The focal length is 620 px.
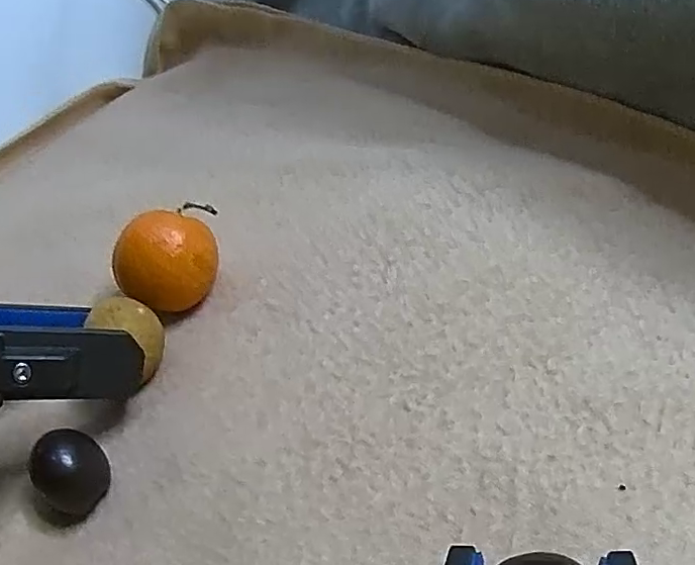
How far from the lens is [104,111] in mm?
367

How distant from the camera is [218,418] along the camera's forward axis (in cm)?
17.1

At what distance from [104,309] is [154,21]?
276 mm

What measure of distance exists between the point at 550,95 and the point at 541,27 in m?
0.032

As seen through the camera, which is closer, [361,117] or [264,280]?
[264,280]

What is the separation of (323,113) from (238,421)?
170mm

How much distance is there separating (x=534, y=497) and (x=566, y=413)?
0.026 m

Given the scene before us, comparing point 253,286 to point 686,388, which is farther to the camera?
point 253,286

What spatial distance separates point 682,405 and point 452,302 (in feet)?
0.242

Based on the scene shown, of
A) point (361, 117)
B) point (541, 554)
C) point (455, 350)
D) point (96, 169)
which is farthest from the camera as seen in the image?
point (96, 169)

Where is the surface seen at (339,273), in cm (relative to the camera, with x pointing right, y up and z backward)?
(-0.3, 0.3, -20.6)

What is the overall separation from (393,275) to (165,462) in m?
0.090

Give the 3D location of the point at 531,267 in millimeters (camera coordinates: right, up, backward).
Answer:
(57, 5, -190)

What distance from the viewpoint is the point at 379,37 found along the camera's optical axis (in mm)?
314

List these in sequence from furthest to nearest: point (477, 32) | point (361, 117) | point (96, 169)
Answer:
point (96, 169) > point (361, 117) > point (477, 32)

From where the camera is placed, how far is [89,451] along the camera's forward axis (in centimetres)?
15.9

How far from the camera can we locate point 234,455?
0.161 metres

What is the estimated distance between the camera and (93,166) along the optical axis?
1.024 ft

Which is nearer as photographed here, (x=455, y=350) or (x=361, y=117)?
(x=455, y=350)

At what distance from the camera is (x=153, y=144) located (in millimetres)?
313

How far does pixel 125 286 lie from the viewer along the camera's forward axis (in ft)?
0.666

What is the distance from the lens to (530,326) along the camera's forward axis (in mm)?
172

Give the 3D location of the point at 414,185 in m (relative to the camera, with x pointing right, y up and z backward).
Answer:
(0.024, 0.037, -0.234)
